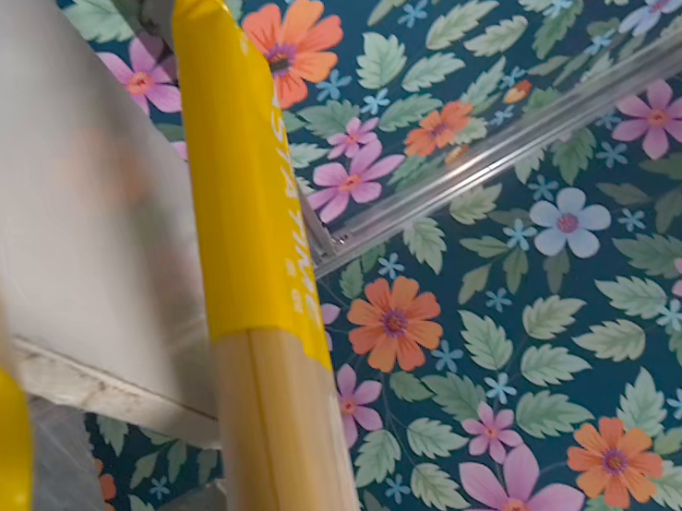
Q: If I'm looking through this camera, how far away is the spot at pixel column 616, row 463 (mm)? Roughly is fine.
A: 726 millimeters.
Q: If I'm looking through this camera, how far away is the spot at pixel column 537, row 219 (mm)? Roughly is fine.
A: 831 millimeters.
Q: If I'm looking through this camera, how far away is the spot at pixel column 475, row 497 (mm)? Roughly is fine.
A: 741 millimeters.
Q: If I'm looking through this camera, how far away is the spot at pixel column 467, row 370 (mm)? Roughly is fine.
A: 788 millimeters.
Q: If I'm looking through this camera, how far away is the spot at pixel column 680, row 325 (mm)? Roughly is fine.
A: 759 millimeters.
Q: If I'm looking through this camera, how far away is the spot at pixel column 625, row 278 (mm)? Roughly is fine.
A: 788 millimeters.
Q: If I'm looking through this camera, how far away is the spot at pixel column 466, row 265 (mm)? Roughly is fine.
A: 829 millimeters.
